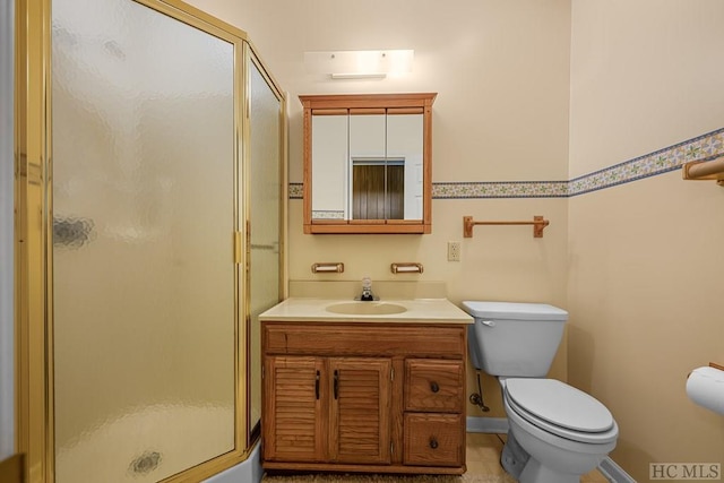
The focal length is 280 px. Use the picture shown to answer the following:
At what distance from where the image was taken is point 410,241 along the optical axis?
1.76 meters

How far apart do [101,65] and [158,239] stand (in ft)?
1.89

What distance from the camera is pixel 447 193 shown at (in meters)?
1.75

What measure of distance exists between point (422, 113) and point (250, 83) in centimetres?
94

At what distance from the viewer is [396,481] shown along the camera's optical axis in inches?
52.2

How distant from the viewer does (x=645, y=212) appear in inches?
48.6

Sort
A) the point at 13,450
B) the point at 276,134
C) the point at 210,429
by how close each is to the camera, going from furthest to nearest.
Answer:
the point at 276,134
the point at 210,429
the point at 13,450

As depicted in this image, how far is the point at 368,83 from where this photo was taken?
69.1 inches

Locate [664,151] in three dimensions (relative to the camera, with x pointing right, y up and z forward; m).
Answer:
(1.22, 0.37, 1.15)

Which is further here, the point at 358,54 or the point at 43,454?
the point at 358,54

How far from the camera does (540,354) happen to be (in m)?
1.47

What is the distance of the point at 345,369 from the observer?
1291 mm

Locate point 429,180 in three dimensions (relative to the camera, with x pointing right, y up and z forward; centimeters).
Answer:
(39, 36, 167)

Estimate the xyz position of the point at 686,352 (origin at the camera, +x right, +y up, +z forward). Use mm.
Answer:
(1226, -419, 1077)

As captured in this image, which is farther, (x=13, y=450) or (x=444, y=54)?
(x=444, y=54)

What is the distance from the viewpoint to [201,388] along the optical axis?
1.15m

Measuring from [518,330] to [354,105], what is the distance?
1529mm

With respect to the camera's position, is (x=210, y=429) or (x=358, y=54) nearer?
(x=210, y=429)

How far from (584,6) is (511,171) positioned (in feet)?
3.14

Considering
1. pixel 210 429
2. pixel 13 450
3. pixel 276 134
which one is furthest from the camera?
pixel 276 134

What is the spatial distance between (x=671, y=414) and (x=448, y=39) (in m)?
2.12

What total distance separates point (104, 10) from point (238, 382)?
1.42 metres

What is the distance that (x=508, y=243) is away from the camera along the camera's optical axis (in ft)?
5.72
